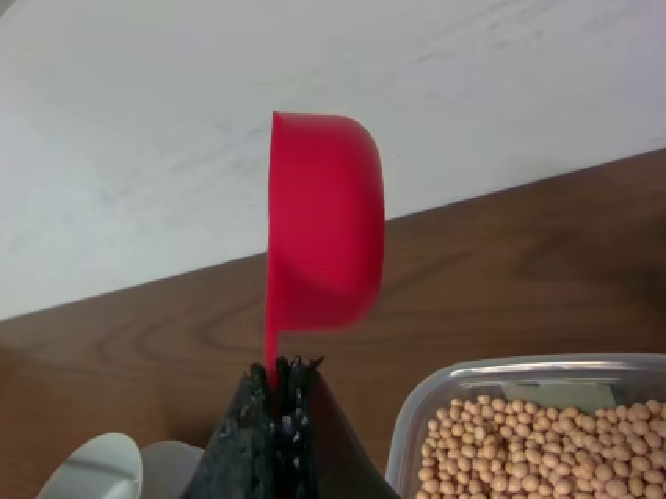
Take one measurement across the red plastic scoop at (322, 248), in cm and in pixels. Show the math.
Physical span: about 2.3 cm
Opposite edges: (268, 247), (383, 250)
Span in the image = sqrt((383 - 268)^2 + (250 - 247)^2) = 115 px
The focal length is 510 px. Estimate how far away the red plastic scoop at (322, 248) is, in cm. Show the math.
Distance = focal length * physical span / span in the image = 510 * 2.3 / 115 = 10.2 cm
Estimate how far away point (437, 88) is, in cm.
40.2
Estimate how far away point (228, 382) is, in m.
0.486
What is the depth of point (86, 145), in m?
0.565
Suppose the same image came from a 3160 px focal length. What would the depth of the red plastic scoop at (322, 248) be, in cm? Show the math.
Distance = focal length * physical span / span in the image = 3160 * 2.3 / 115 = 63.2 cm
